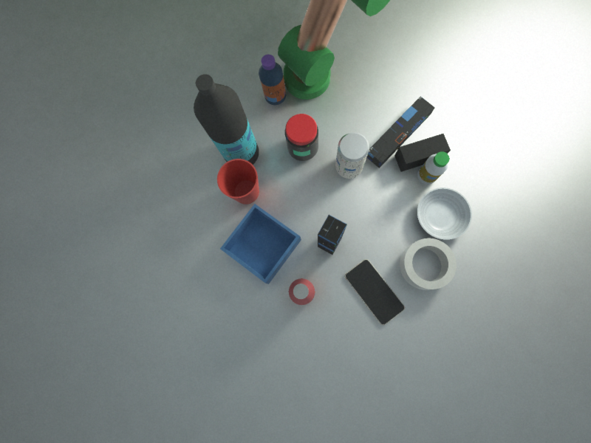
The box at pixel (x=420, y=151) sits 850 mm from the camera.
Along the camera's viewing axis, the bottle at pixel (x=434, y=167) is 805 mm out.
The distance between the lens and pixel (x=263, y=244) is 880 mm.
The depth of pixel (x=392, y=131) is 882 mm.
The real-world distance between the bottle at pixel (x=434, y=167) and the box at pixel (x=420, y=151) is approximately 63 mm.
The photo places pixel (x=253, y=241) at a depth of 883 mm.
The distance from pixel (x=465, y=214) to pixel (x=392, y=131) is 253 mm.
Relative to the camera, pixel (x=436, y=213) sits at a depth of 869 mm.
